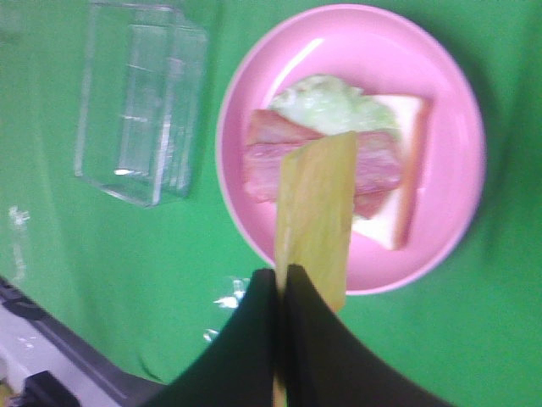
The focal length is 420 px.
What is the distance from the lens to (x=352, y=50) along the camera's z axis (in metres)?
0.33

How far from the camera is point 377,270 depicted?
0.31 m

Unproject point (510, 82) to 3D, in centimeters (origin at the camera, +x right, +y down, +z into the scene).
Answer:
(15.3, -6.8, 27.3)

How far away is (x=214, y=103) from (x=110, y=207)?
0.643 feet

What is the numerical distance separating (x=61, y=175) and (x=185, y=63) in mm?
258

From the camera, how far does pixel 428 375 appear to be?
301 millimetres

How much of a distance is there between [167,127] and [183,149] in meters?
0.03

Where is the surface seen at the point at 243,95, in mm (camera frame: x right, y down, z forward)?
(-24, -80, 363)

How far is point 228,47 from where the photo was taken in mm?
401

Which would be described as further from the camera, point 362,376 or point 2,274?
point 2,274

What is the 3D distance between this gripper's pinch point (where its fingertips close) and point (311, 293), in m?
0.02

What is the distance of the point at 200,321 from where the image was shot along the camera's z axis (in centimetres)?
42.7

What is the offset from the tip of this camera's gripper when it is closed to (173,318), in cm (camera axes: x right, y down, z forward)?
(-10.3, 10.5, 32.8)

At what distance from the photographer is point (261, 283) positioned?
0.346ft

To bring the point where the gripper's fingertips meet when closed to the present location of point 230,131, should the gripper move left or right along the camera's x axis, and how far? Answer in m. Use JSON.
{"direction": "left", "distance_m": 0.035}

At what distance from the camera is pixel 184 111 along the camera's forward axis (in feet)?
1.42

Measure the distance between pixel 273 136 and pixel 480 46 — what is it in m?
0.15

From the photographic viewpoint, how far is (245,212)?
355 mm

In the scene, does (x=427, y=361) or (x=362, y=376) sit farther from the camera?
(x=427, y=361)

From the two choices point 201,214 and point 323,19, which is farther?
point 201,214

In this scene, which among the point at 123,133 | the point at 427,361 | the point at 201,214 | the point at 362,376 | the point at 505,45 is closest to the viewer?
the point at 362,376

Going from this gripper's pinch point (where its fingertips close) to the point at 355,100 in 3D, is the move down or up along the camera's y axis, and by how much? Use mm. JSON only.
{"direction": "up", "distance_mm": 95}

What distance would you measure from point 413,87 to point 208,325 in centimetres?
28.8

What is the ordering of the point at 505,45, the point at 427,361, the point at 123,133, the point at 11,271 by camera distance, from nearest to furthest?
the point at 505,45, the point at 427,361, the point at 123,133, the point at 11,271

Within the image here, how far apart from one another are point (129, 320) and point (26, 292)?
23.5cm

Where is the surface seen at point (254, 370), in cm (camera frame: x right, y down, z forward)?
(-0.3, 3.0, 7.1)

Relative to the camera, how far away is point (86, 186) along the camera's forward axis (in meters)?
0.53
